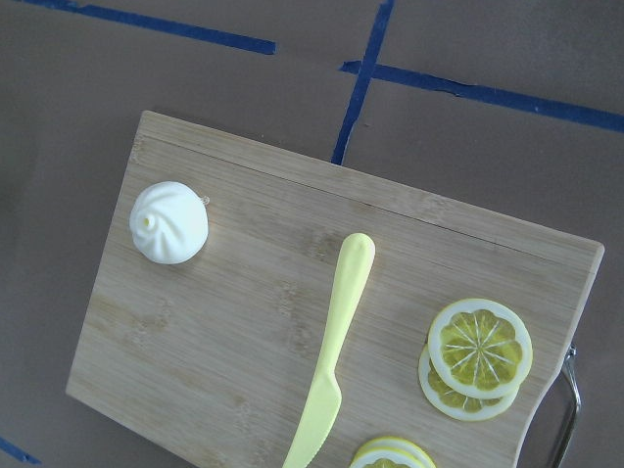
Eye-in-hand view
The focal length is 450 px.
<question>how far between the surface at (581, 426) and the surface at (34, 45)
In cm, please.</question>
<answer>They're about 51.8 cm apart.</answer>
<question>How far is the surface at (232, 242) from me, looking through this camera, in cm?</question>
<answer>The surface at (232, 242) sits about 32.5 cm away.</answer>
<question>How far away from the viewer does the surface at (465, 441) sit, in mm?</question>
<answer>Somewhere near 278 mm.</answer>
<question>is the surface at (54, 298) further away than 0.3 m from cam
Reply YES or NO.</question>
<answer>YES</answer>
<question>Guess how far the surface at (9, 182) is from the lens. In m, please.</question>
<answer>Around 0.413 m.</answer>
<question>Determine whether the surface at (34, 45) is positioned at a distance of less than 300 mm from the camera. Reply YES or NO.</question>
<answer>NO</answer>
